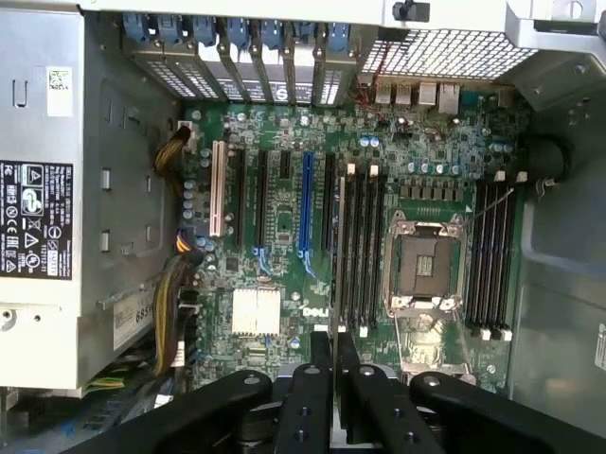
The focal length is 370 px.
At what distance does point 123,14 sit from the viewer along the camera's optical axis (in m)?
0.22

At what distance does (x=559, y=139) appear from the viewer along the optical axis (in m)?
0.31

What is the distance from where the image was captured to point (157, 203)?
1.015ft

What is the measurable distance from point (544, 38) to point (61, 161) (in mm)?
280

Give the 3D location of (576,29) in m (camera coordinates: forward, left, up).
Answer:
(0.211, -0.156, 0.115)

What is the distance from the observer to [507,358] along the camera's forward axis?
0.36 m

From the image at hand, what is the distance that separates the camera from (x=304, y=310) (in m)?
0.36

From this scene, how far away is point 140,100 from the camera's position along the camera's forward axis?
26.7cm

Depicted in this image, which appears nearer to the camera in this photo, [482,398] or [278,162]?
[482,398]

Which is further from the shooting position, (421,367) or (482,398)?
(421,367)

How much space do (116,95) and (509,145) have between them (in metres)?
0.33

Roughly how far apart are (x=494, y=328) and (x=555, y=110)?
0.655 feet

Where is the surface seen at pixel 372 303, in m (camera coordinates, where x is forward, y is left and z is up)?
(0.356, -0.067, -0.068)

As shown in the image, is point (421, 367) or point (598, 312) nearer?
point (598, 312)

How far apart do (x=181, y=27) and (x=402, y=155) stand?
21.4 cm

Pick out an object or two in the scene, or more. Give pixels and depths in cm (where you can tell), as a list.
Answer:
- CPU socket (423, 266): 35.3 cm
- ram (333, 355)

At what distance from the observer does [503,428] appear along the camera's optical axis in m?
0.08

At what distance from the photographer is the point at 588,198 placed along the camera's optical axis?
28.1cm
